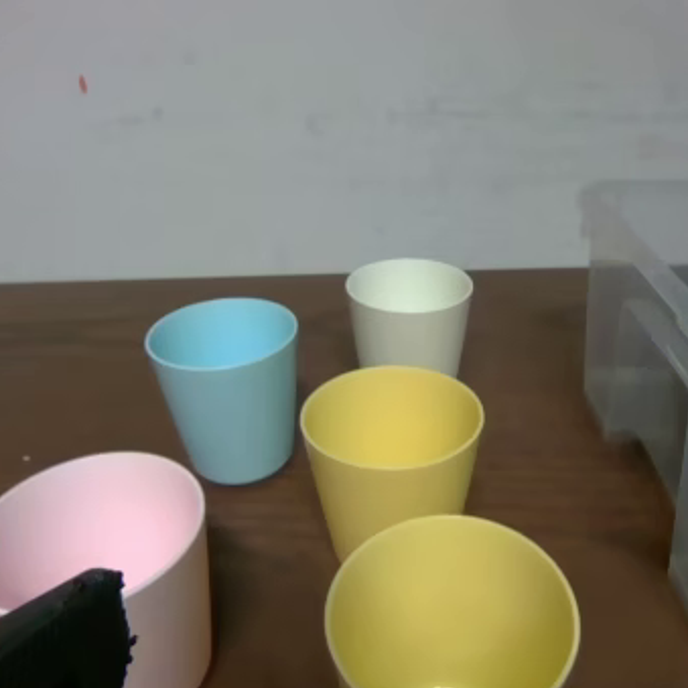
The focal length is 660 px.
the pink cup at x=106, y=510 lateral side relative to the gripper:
left
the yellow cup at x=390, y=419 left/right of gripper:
left
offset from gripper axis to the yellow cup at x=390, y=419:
1.8 centimetres left, 9.2 centimetres down
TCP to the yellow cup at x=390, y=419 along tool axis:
20.6 centimetres
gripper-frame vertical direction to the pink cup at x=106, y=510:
down
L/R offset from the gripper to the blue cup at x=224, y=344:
11.7 centimetres left
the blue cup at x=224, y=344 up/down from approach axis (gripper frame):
8.2 centimetres down
